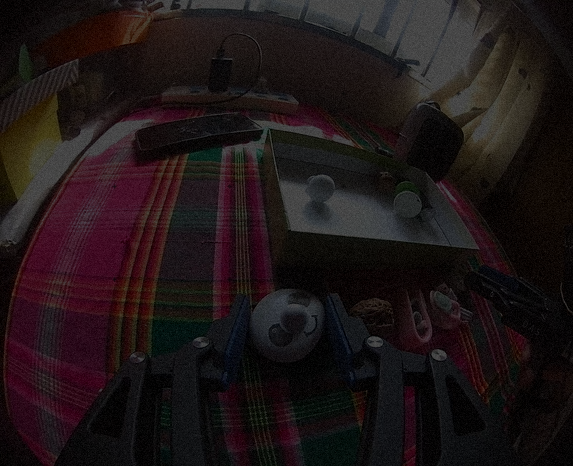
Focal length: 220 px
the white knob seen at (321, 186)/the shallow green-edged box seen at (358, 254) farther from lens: the white knob
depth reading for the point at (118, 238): 0.129 m
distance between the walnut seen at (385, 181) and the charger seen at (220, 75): 0.330 m
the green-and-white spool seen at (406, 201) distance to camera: 0.218 m
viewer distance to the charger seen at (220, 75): 0.295 m
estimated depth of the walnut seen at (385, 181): 0.237 m
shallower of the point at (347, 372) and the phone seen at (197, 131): the point at (347, 372)
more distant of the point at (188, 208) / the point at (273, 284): the point at (188, 208)
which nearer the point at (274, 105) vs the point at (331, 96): the point at (274, 105)
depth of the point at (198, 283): 0.128 m
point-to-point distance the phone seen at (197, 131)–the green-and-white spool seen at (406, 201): 0.258 m
